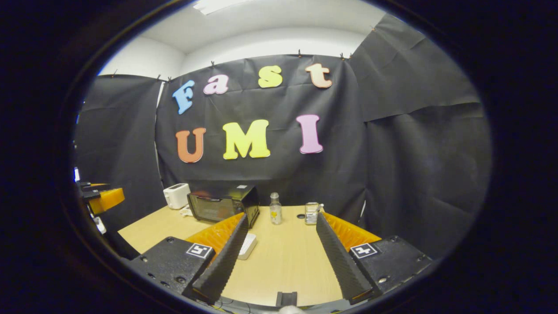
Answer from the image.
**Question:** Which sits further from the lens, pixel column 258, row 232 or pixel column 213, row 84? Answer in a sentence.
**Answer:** Checking pixel column 213, row 84 against pixel column 258, row 232, the farther from the camera turns out to be pixel column 213, row 84.

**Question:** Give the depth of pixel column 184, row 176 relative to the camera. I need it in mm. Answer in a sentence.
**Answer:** Judging by eye, pixel column 184, row 176 is 1062mm from the camera.

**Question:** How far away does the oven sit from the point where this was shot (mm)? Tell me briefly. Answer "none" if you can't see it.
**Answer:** The distance from the camera to the oven is 598mm.

